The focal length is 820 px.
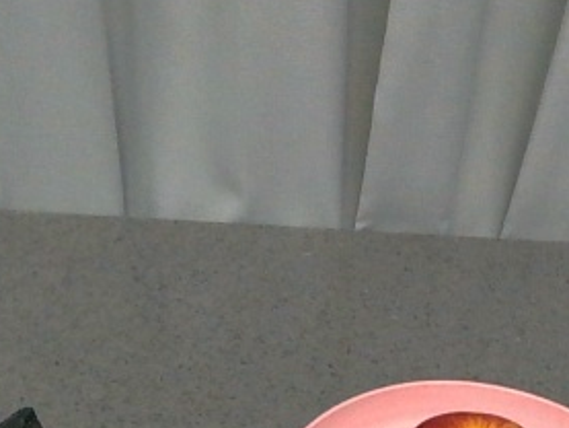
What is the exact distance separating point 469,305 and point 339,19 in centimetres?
23.4

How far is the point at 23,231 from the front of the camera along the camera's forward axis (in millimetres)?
685

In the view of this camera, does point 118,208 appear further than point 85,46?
Yes

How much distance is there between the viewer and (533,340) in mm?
579

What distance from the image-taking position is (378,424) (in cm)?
46.8

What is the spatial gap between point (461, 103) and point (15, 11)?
347 millimetres

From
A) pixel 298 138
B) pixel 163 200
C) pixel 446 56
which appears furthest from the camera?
pixel 163 200

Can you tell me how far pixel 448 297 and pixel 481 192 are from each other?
0.114m

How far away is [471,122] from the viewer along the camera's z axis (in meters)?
0.664

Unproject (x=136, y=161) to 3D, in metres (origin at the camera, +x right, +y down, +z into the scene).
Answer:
(-0.125, -0.043, 0.704)

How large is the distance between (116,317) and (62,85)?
0.199 metres

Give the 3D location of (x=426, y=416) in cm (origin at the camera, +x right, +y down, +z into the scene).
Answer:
(8.4, 12.0, 47.6)

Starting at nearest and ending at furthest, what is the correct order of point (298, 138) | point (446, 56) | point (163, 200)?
point (446, 56), point (298, 138), point (163, 200)

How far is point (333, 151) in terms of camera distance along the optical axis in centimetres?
67.5

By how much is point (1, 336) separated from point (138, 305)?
0.097m

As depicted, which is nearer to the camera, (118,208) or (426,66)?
(426,66)

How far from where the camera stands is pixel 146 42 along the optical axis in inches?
25.62

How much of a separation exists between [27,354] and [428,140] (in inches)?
13.60

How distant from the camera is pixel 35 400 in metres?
0.506

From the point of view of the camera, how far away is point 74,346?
0.555 m

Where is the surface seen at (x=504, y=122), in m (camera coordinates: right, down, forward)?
(0.177, -0.073, 0.662)

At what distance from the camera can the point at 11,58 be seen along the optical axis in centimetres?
65.4

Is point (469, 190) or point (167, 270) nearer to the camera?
point (167, 270)
